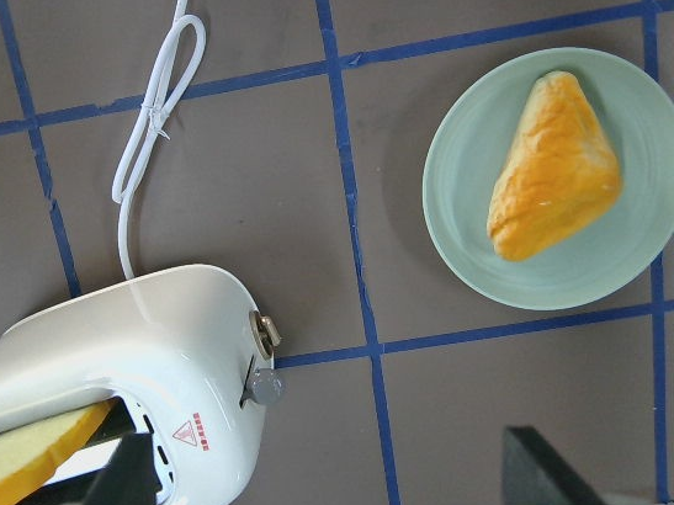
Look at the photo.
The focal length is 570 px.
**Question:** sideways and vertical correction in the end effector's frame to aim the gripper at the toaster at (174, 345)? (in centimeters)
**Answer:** 7.6 cm left, 2.7 cm down

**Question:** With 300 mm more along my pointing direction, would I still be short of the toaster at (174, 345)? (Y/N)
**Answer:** N

